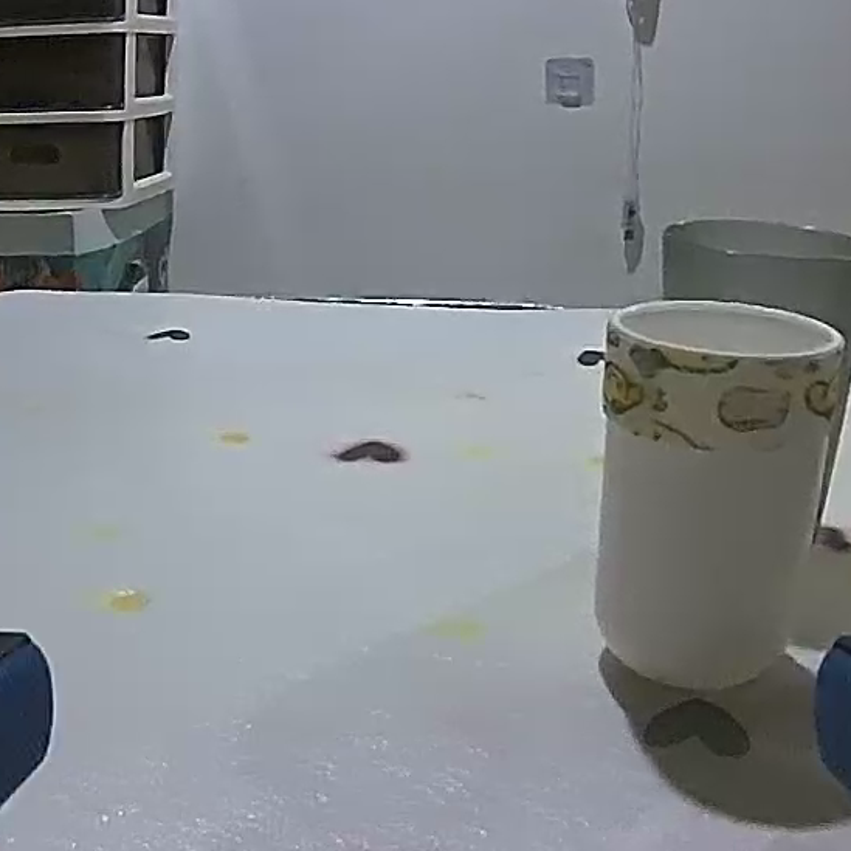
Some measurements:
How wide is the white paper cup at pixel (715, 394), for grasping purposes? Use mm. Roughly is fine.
61 mm.
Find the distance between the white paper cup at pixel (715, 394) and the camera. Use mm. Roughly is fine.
285 mm.
